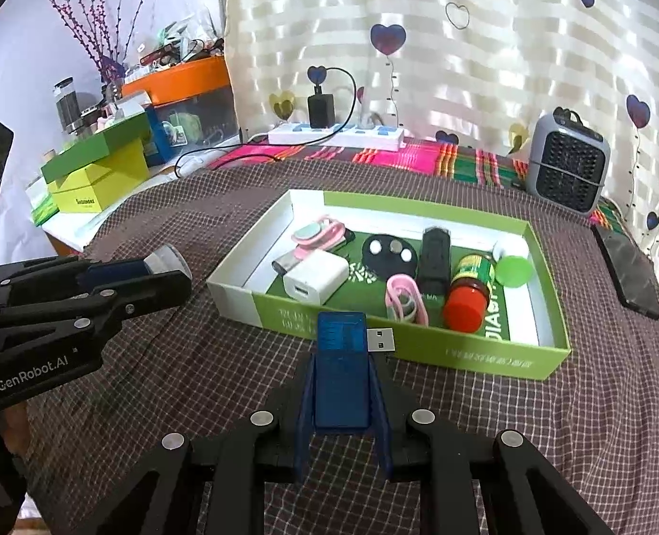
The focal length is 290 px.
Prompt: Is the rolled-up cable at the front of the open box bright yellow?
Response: No, it's pink.

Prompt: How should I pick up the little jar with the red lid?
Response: Grip it gently around its sides.

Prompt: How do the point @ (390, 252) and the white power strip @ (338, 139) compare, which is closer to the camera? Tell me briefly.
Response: That's the point @ (390, 252).

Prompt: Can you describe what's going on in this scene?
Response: A black gripper is holding a blue USB stick in front of an open green and white box filled with small items, on a dark checked cloth. Another black gripper reaches in from the left. Behind them are a white power strip, a stack of green and yellow boxes, and a pale curtain with hanging heart decorations.

